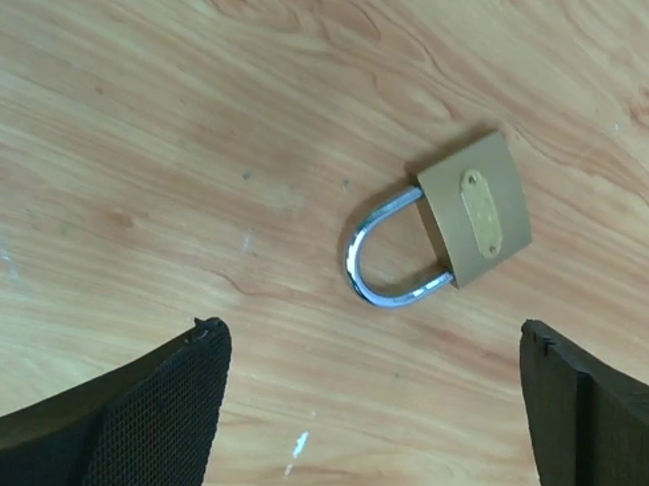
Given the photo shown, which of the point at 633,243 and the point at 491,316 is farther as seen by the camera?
the point at 633,243

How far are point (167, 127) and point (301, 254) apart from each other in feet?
0.26

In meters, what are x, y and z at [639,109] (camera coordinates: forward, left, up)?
(0.316, -0.184, 0.078)

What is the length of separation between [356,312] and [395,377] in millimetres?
48

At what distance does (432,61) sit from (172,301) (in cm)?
15.9

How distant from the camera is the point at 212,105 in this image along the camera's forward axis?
240 mm

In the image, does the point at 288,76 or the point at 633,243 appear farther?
the point at 633,243

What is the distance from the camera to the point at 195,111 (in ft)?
0.78

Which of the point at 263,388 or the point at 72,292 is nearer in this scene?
the point at 72,292

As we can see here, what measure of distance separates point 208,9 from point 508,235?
0.17 metres

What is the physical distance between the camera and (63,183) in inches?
9.05

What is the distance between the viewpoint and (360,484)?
1.042 ft

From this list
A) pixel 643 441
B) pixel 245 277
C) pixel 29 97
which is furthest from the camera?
pixel 245 277

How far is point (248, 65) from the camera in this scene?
0.787 ft

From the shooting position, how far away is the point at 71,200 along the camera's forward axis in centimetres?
23.2

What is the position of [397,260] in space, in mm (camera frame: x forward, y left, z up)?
(287, -38, -9)

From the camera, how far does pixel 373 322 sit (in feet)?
0.96

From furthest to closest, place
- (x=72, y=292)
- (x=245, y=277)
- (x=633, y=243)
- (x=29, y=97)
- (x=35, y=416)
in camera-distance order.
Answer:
(x=633, y=243)
(x=245, y=277)
(x=72, y=292)
(x=29, y=97)
(x=35, y=416)

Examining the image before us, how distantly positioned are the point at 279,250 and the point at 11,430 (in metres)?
0.19

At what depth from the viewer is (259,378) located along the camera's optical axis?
11.00 inches

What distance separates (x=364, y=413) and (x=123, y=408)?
0.23 m

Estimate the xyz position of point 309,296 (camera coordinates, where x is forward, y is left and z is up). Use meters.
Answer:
(0.277, 0.006, -0.026)

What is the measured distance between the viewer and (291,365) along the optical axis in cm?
28.3
